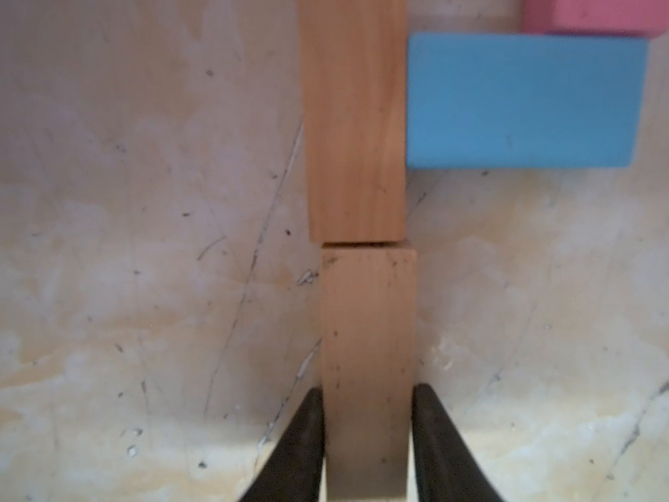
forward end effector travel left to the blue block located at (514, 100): 0.014 metres
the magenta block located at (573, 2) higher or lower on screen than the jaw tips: higher
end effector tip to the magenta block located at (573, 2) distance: 0.113 metres
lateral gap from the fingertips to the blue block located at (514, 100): 0.035 metres to the right
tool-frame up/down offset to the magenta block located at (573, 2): 0.101 metres up
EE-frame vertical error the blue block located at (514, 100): 0.083 metres up
